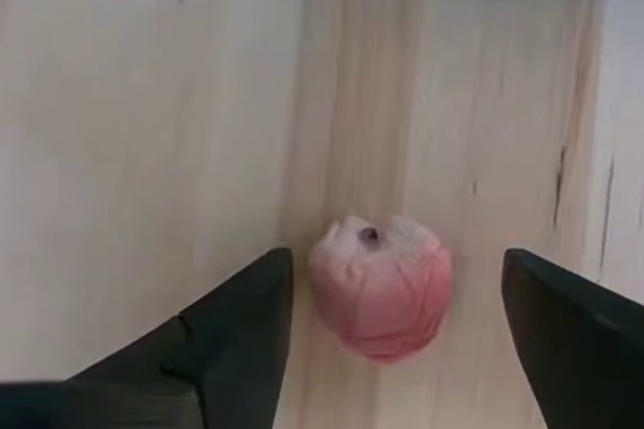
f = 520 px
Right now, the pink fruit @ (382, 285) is 1.9 cm from the gripper tips.
